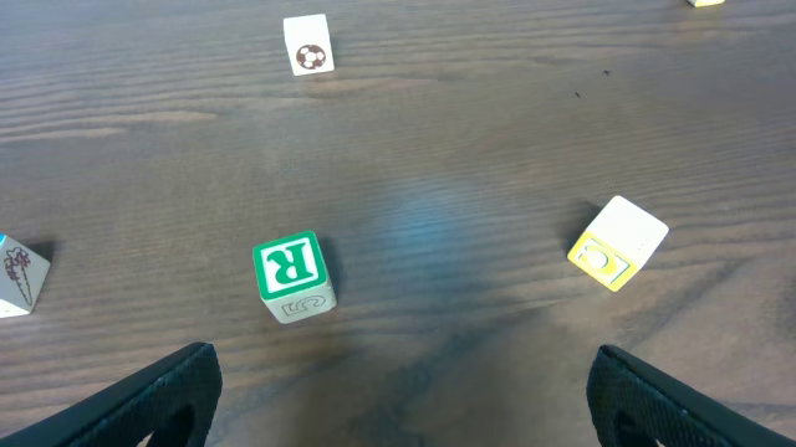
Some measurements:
Would moving the cube at (26, 267) a bit to the right, as the camera sees it, bring it sideways closer to the yellow-sided block at (603, 262)?
yes
If the cube at (26, 267) and the yellow-sided block at (603, 262) were accidentally swapped, on which side of the yellow-sided block at (603, 262) would the cube at (26, 267) then be, right or left?
right
